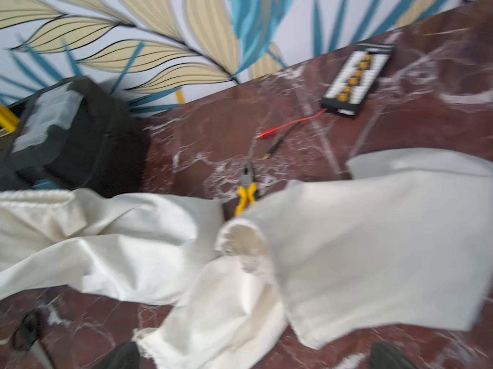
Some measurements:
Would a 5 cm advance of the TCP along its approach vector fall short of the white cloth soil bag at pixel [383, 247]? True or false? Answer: true
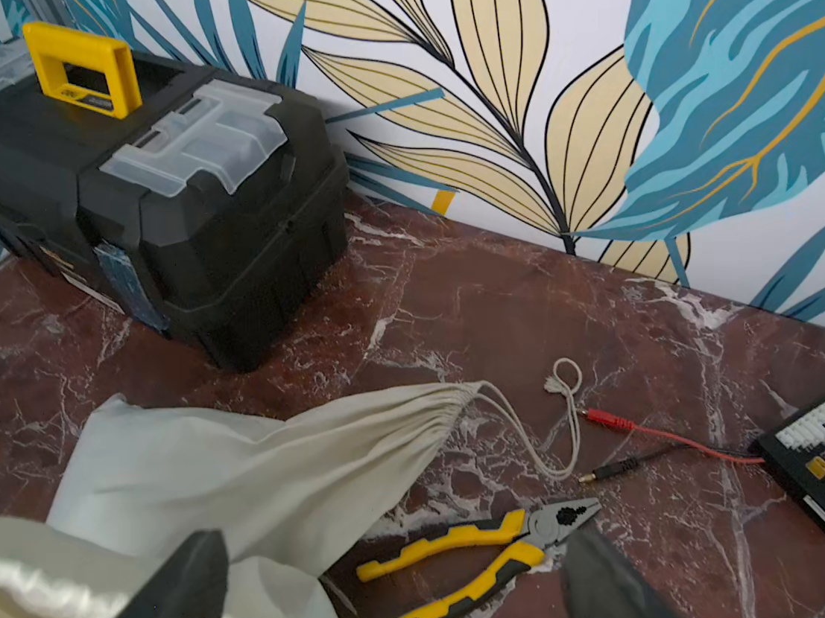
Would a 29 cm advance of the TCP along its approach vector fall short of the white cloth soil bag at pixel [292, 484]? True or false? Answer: false
